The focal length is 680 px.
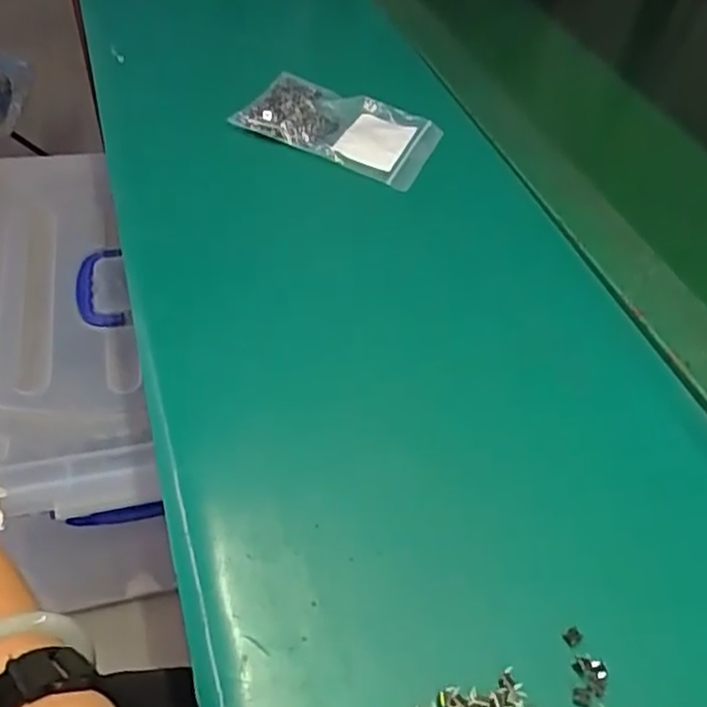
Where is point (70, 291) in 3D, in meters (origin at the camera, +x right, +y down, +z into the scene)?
(-0.385, -0.084, 0.924)

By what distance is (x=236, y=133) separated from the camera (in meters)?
0.547

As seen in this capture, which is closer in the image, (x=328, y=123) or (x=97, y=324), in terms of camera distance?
(x=328, y=123)

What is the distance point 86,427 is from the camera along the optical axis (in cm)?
76.8

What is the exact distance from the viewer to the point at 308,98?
570 mm

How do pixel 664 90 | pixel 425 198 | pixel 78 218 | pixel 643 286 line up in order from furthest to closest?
pixel 664 90 > pixel 78 218 > pixel 425 198 > pixel 643 286

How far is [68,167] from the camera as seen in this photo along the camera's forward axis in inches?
41.64

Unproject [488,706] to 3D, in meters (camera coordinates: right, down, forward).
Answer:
(0.054, 0.141, 0.271)

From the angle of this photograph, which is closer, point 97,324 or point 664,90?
point 97,324

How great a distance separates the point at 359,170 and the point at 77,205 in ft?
2.141

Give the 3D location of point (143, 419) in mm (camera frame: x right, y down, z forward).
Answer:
(-242, 75, 783)

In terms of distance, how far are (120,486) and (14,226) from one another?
0.526 m

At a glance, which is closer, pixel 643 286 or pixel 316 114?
pixel 643 286

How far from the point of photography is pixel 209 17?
81.1cm

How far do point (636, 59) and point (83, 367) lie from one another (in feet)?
2.976

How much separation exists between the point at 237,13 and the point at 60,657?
0.724 metres

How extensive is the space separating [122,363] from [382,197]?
1.472 feet

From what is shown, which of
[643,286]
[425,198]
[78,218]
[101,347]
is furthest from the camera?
[78,218]

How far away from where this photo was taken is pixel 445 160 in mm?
549

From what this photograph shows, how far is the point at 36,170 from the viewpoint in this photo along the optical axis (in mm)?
1064

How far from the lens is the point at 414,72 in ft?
2.349

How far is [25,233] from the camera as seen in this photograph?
3.267 ft

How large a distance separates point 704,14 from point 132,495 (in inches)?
40.19
